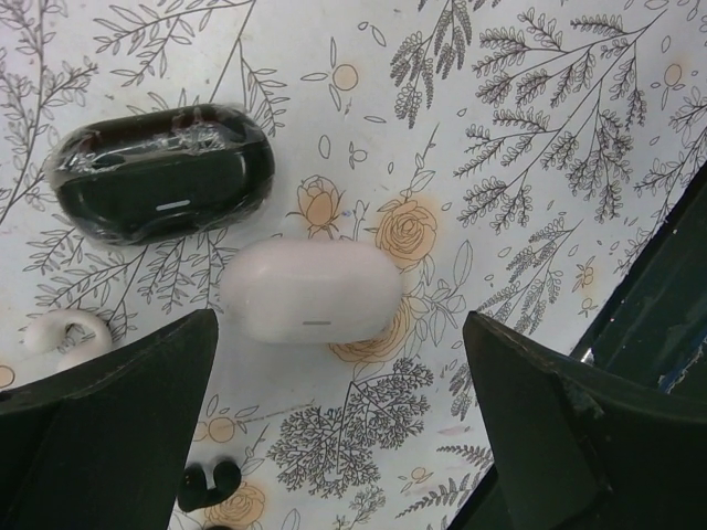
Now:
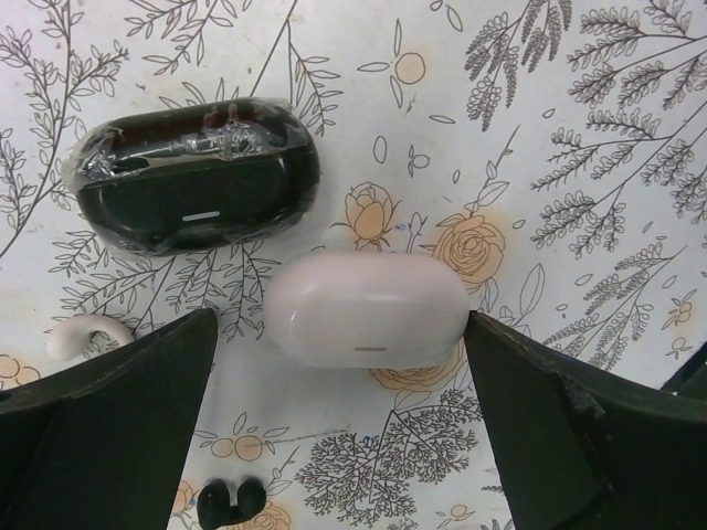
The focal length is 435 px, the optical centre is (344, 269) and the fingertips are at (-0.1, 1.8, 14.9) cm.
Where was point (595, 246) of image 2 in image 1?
[511, 223]
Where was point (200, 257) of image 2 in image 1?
[169, 249]
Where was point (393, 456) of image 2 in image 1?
[356, 426]
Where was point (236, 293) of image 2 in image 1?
[204, 280]
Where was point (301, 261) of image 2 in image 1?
[260, 247]
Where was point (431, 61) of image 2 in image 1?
[362, 71]
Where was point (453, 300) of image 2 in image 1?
[396, 277]
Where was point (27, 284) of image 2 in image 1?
[2, 283]
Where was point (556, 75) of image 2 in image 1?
[464, 81]
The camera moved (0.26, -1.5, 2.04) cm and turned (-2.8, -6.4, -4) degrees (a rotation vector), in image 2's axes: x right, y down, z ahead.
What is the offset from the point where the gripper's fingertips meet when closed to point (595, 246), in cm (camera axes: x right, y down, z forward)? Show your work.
Same point in image 1: (511, 223)
Lens distortion: small
Corrected for the turn = (511, 223) rotated by (2.8, 6.4, 4) degrees = (574, 213)
Parallax in y = 213 - 246 = -33 px
Pixels from centre = 213 - 269 = -56 px
Depth = (focal length · move down - pixels from centre · move ahead) / parallax = (435 · (-1.5) - (-56) · 2.04) / (-33) = (-652.5 - (-114.24)) / (-33) = -538.26 / (-33) = 16.3 cm
Right of the camera = (x - centre x) · depth / focal length = (595 - 344) · 16.3 / 435 = 9.4 cm
Down from the camera = (y - centre y) · depth / focal length = (246 - 269) · 16.3 / 435 = -0.9 cm
From the fingertips = (right, down, depth) - fingertips = (9.4, -0.9, 16.3) - (-0.1, 1.8, 14.9) = (9.5, -2.7, 1.4) cm
Would the fingertips close on that exact spot? no
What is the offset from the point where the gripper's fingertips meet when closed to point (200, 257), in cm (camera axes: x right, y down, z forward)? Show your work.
Same point in image 1: (169, 249)
Lens distortion: small
Corrected for the turn = (169, 249) rotated by (2.8, 6.4, 4) degrees = (225, 219)
Parallax in y = 219 - 257 = -38 px
Pixels from centre = 219 - 269 = -50 px
Depth = (focal length · move down - pixels from centre · move ahead) / parallax = (435 · (-1.5) - (-50) · 2.04) / (-38) = (-652.5 - (-102)) / (-38) = -550.5 / (-38) = 14.5 cm
Right of the camera = (x - centre x) · depth / focal length = (200 - 344) · 14.5 / 435 = -4.8 cm
Down from the camera = (y - centre y) · depth / focal length = (257 - 269) · 14.5 / 435 = -0.4 cm
From the fingertips = (right, down, depth) - fingertips = (-4.8, -0.4, 14.5) - (-0.1, 1.8, 14.9) = (-4.7, -2.2, -0.4) cm
Would the fingertips close on that exact spot? maybe
